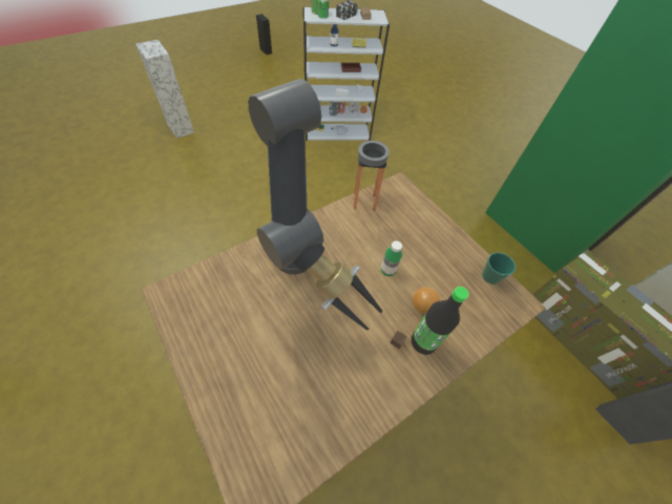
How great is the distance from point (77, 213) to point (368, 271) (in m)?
2.234

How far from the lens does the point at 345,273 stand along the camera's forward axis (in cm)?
76.4

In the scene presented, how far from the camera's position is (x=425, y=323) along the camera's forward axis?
85.2 cm

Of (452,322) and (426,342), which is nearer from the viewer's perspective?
(452,322)

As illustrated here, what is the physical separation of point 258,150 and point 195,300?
6.647 feet

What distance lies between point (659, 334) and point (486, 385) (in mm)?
804

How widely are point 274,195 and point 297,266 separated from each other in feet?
0.521

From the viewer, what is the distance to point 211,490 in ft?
4.862

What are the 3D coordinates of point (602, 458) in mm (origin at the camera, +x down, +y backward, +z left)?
(997, -1641, -1287)

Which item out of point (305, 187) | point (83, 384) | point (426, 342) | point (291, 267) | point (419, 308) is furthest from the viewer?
point (83, 384)

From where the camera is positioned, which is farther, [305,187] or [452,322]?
[452,322]

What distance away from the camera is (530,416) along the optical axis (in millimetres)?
1732

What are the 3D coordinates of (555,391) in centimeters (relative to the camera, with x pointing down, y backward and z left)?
(74.2, -181.1, -117.3)

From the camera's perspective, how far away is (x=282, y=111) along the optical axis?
62.7 centimetres

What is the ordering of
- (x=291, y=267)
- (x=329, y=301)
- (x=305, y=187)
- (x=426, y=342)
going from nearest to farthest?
(x=305, y=187) → (x=329, y=301) → (x=426, y=342) → (x=291, y=267)

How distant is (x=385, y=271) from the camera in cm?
108.0

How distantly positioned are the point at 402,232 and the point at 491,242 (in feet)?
4.727

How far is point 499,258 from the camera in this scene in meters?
1.095

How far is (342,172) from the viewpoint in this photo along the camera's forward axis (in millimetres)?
2683

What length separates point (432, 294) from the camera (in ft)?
3.234

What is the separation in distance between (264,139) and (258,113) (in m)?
0.053

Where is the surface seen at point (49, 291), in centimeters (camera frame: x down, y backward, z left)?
(22.8, -196.9, 166.0)

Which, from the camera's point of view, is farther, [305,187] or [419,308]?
[419,308]
